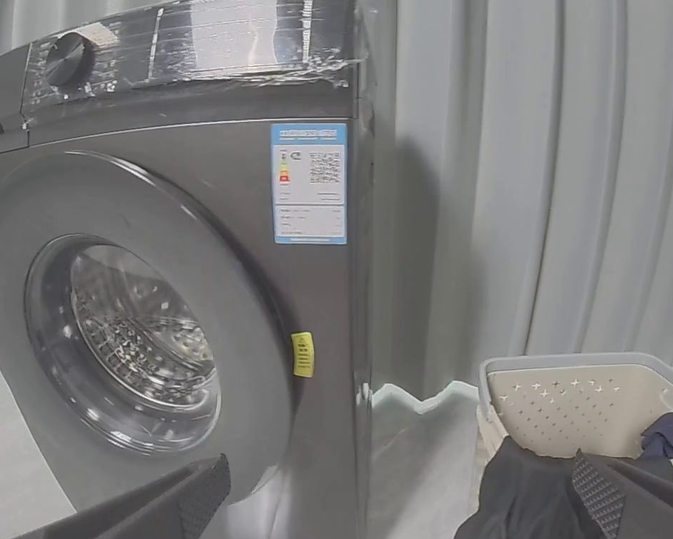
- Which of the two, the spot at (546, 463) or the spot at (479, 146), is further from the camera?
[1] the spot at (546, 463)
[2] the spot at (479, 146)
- [2]
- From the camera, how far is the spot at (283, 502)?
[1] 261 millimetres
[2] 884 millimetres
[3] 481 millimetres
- [3]
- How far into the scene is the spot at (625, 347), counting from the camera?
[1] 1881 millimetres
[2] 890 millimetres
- [2]
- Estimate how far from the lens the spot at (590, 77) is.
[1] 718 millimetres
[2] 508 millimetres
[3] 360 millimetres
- [1]
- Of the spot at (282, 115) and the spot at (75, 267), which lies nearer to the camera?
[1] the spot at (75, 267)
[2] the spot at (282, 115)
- [2]
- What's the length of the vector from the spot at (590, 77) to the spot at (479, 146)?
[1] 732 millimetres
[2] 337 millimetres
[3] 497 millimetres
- [2]
